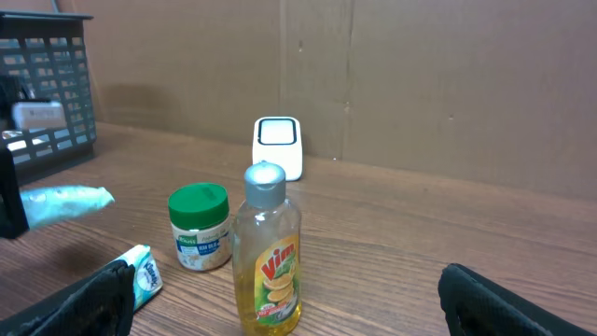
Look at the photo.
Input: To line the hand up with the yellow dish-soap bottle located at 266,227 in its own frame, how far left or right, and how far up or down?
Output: 2.3 centimetres to the left and 6.5 centimetres down
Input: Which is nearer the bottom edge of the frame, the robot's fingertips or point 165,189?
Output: The robot's fingertips
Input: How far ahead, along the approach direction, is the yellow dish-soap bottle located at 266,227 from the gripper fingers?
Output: Approximately 11.6 centimetres
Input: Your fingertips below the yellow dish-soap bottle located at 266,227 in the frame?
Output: Yes
